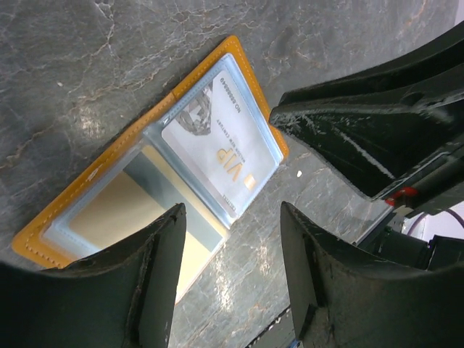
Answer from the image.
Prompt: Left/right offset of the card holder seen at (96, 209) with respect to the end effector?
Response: 6.8 cm to the left.

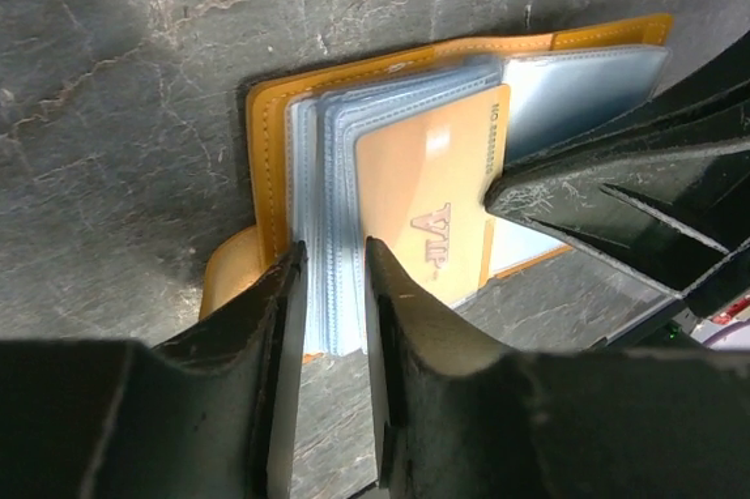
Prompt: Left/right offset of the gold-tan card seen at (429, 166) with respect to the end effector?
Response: 2.8 cm to the right.

